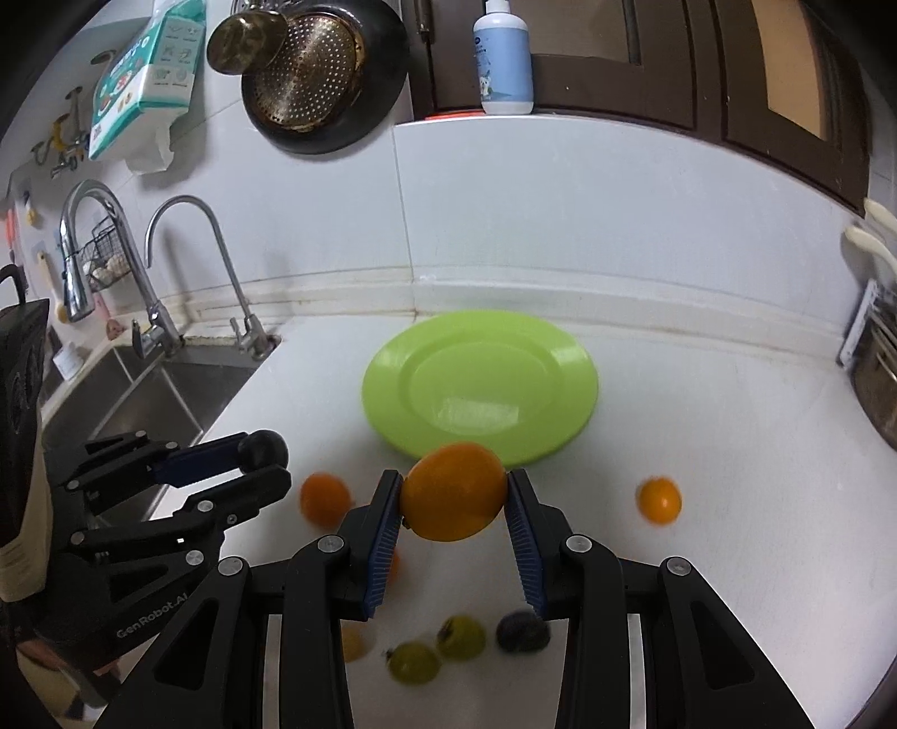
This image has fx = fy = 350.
Input: In the camera's frame, what displacement brings the green plate @ (509,383) to where the orange fruit @ (453,494) is? Give left/right, up/down and forward/back.
Output: Left by 5.3cm / down by 3.6cm / back by 21.9cm
Input: which way does the small orange @ (659,497) move in the image to get to the dark round fruit @ (521,631), up or down?
Output: Down
Input: Is the small orange @ (659,497) a place that the orange fruit @ (453,494) reaches by moving closer to the camera or farther from the camera?
Output: Farther
Input: In the picture, would the orange fruit @ (453,494) be moved right or left to get to the small orange @ (659,497)?
Output: Right
Input: Which side is the small orange @ (659,497) on compared to the dark round fruit @ (521,631) in the image, right or left?
Output: Right
